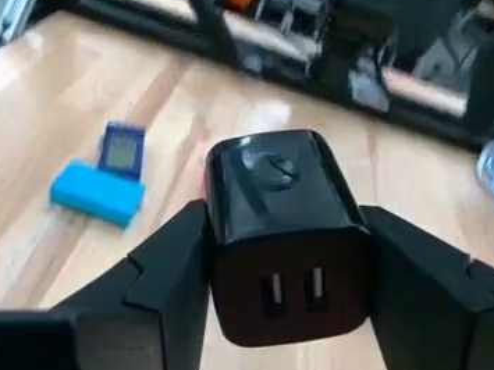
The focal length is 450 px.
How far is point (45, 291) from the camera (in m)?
0.275
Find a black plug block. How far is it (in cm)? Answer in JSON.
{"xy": [294, 263], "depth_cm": 8.7}
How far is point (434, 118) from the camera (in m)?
0.592
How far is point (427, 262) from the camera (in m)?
0.072
